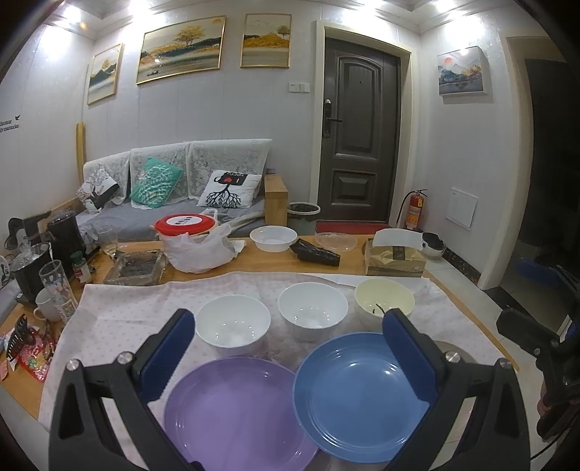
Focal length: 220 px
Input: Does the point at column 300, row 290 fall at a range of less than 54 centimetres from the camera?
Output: Yep
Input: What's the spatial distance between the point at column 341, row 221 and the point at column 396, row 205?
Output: 62.6 centimetres
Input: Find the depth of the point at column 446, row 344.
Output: 30.1 centimetres
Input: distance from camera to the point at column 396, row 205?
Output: 215.3 centimetres
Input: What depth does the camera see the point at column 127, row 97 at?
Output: 124.4 centimetres
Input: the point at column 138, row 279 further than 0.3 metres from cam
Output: Yep
